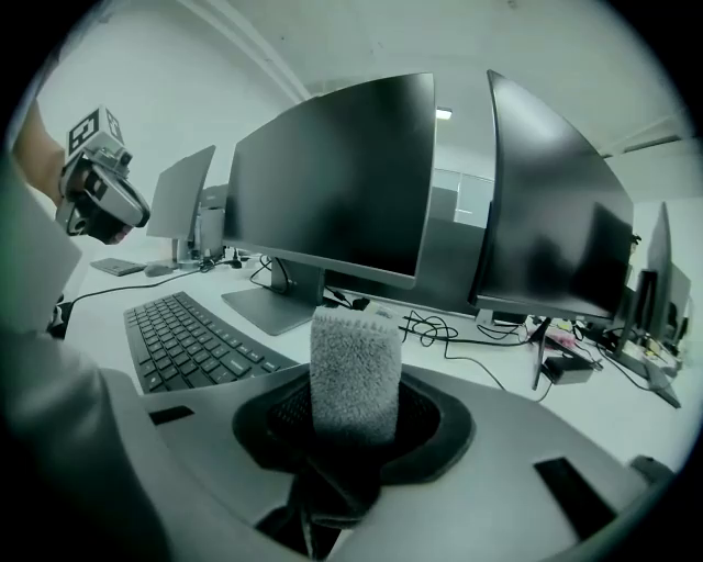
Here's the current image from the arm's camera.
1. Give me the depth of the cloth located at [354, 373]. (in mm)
63 mm.
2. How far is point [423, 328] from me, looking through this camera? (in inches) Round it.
13 in.
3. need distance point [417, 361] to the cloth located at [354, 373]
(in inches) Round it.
8 in.
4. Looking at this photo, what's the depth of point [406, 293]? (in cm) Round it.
45 cm.
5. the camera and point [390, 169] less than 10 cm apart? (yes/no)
No.
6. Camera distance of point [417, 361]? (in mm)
223 mm.
